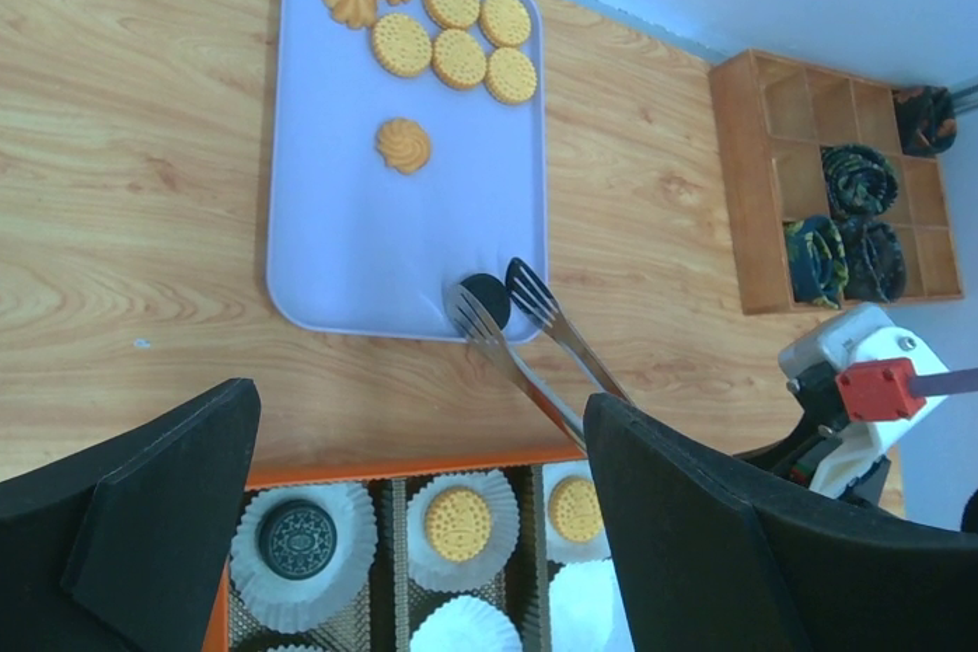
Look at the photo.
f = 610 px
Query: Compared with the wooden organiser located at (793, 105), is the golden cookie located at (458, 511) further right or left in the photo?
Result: left
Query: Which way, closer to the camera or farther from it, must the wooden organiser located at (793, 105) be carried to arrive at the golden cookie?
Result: closer
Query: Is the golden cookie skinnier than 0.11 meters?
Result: yep
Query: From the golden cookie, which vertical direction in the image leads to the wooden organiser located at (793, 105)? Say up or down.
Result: up
